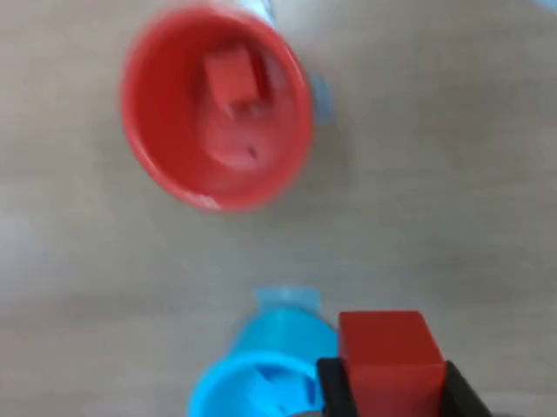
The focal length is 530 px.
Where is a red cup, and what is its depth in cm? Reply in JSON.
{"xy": [218, 95], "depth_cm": 29.6}
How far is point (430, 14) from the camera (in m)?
0.296
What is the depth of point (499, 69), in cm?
29.8
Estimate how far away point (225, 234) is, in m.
0.356
